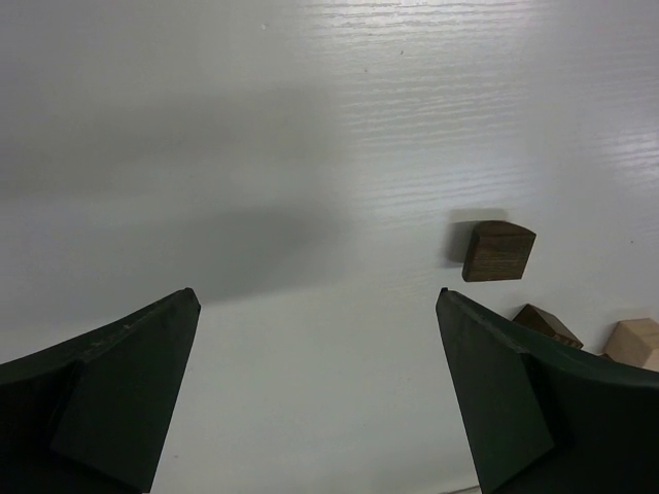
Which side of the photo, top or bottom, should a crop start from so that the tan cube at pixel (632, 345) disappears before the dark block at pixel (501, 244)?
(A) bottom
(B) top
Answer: A
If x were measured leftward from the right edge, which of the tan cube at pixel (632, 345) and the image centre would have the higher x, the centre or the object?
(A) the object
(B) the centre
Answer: B
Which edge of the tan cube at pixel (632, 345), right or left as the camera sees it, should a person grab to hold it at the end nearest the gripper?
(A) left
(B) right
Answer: A
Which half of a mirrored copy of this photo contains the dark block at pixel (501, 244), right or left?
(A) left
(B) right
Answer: A
